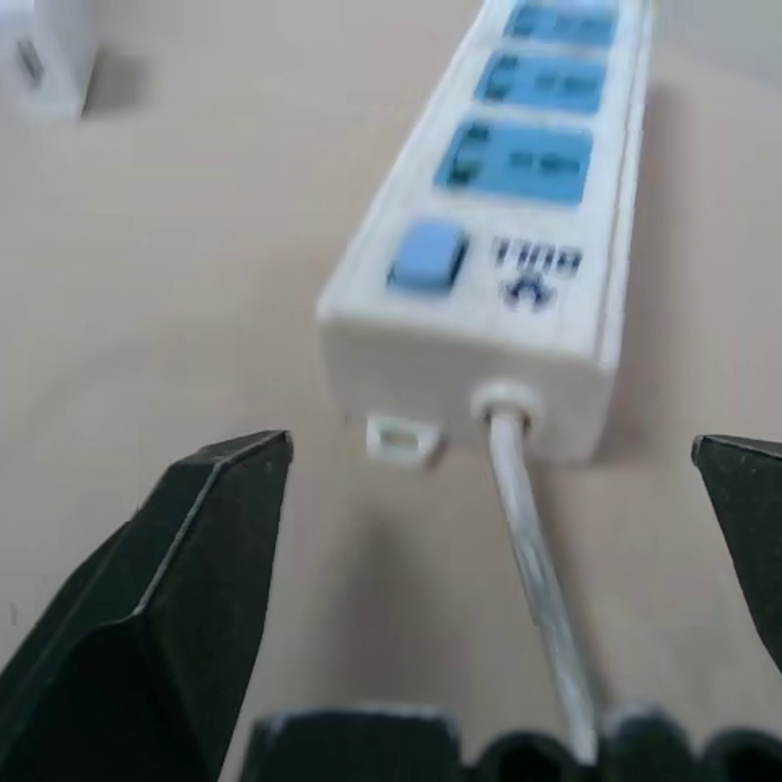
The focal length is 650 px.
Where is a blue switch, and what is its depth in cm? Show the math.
Location: (424, 258)
Opposite edges: (400, 246), (458, 267)
Size in pixels = √((458 − 400)² + (267 − 246)²) = 62 px
Actual size ≈ 1.2 cm
Distance = focal length × actual size / size in pixels = 650 × 1.2 / 62 = 12.6 cm
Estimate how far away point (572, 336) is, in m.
0.118
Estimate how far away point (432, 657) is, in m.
0.122
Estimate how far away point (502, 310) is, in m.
0.121
